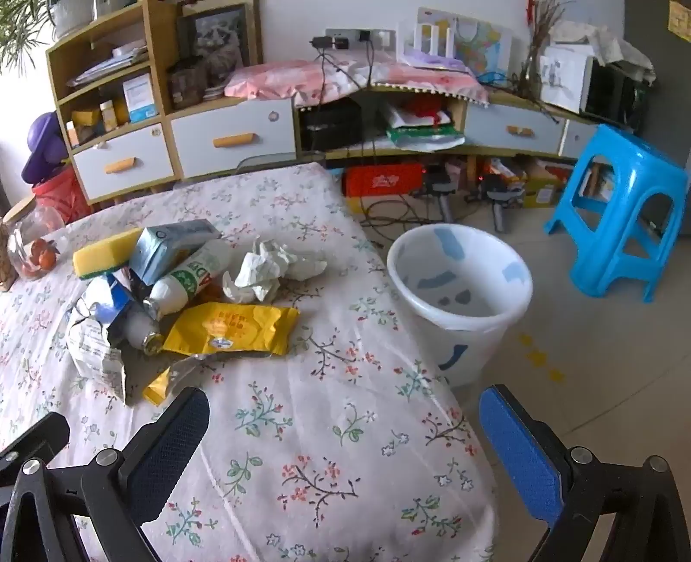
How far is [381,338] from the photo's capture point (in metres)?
0.270

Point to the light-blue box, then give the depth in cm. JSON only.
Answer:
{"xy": [169, 249], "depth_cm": 24.9}

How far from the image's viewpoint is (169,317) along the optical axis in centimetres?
27.3

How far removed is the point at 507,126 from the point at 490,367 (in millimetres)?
790

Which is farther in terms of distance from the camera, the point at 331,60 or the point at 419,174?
the point at 419,174

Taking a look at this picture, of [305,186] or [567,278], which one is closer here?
[305,186]

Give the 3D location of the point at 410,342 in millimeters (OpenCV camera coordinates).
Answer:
(58, 48, 265)

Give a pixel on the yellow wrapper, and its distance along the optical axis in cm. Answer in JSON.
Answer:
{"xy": [233, 329], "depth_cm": 26.2}

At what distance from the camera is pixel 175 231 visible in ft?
0.873

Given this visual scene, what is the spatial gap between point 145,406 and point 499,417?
0.280 m

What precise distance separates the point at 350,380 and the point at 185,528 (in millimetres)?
186

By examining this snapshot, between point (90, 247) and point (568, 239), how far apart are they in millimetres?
1234

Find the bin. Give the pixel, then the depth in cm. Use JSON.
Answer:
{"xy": [460, 277], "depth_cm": 44.1}

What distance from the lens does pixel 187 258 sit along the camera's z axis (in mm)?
283

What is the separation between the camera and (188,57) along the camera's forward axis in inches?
27.61

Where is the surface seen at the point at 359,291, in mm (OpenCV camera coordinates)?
(16, 3, 312)

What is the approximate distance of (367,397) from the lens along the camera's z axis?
0.765 feet

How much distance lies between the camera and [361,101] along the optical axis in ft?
2.864

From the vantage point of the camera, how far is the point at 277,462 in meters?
0.198

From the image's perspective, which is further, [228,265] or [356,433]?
[228,265]
